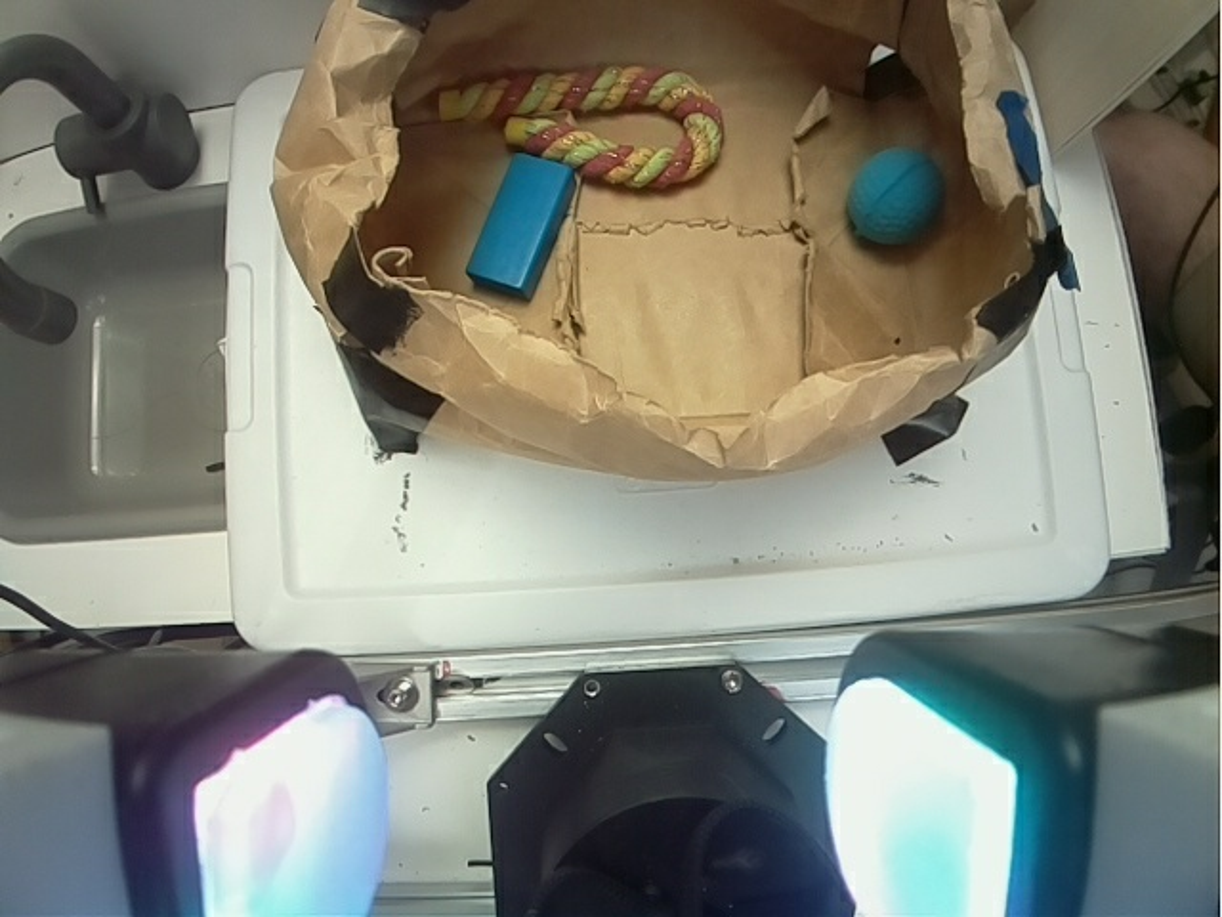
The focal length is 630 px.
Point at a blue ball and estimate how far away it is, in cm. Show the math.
Location: (898, 191)
Endpoints: (896, 148), (896, 243)
Size in the image = 243 − 148 = 95 px
Physical size ≈ 4.0 cm
Distance from the camera = focal length × physical size ÷ size in the image = 630 × 4.0 ÷ 95 = 26.5 cm
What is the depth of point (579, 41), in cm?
28.2
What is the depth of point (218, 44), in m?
0.286
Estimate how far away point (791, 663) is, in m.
0.272
